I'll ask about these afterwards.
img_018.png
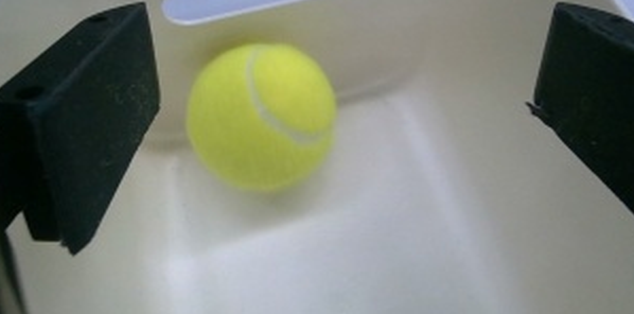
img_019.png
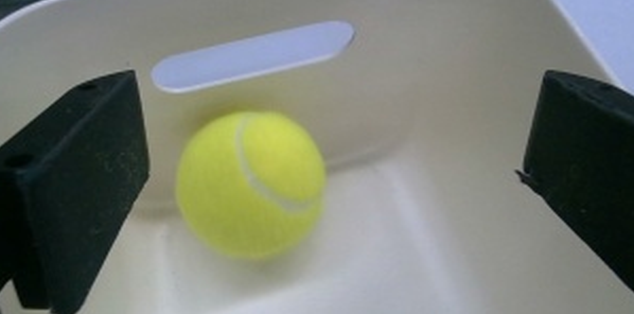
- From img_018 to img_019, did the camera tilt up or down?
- up
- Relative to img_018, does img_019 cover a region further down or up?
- up
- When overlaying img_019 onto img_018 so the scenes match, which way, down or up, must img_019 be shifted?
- up
